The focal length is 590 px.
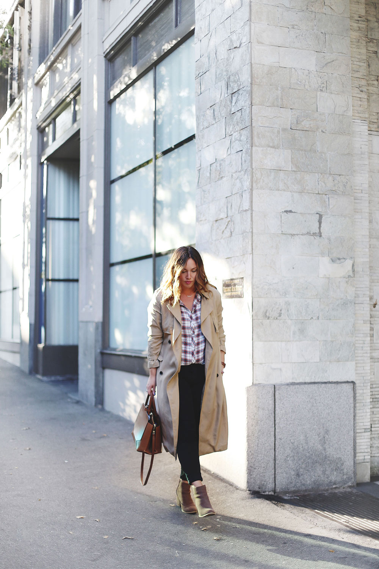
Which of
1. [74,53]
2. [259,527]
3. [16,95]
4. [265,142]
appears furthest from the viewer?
[16,95]

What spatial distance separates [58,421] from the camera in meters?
8.78

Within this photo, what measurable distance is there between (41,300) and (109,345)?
4531 millimetres

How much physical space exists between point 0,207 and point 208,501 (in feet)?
53.0

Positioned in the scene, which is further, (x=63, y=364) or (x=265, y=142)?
(x=63, y=364)

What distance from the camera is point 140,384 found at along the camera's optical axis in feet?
27.5

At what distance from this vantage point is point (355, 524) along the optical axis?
453 centimetres

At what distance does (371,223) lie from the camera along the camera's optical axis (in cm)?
601

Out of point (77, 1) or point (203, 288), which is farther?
point (77, 1)

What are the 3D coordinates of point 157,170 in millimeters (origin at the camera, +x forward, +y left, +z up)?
(8445, 458, 1628)

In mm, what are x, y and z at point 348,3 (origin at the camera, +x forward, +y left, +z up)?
(5926, -1590, 2814)

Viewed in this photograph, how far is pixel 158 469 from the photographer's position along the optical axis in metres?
6.16

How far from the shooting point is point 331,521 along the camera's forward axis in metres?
4.59

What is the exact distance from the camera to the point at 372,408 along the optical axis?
5887 mm

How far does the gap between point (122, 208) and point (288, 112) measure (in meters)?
4.49

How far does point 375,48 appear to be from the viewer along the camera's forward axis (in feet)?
20.0

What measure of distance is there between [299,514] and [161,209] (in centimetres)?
476

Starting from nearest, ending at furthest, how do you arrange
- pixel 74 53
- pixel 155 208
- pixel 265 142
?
pixel 265 142 < pixel 155 208 < pixel 74 53

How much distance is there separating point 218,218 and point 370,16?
2.62 m

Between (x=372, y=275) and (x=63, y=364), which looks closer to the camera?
(x=372, y=275)

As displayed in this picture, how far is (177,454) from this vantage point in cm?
471

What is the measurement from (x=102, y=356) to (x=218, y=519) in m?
5.46

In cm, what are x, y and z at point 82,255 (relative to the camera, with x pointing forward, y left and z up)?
(1048, 190, 51)
